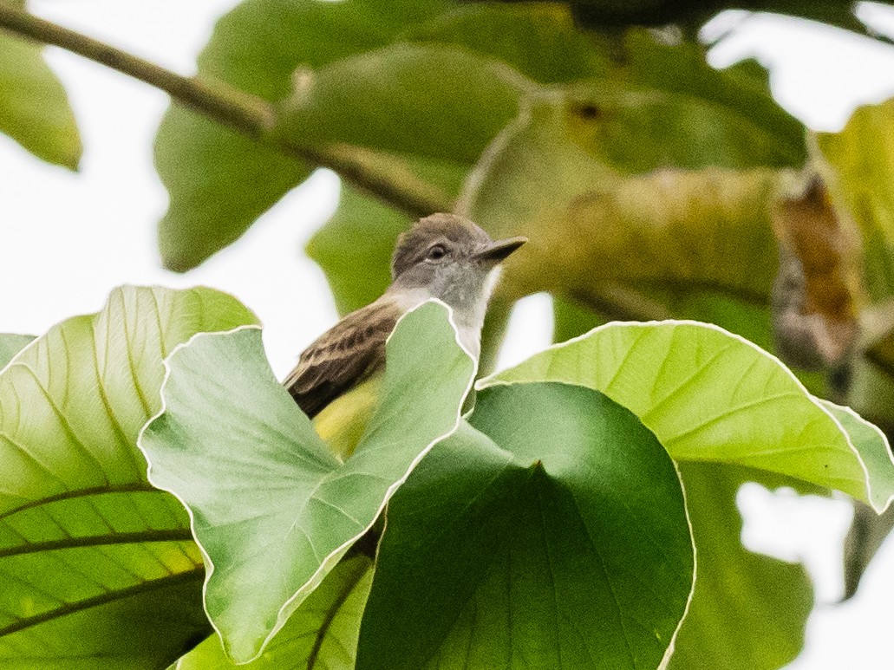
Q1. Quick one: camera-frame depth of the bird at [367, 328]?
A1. About 53.5 centimeters.

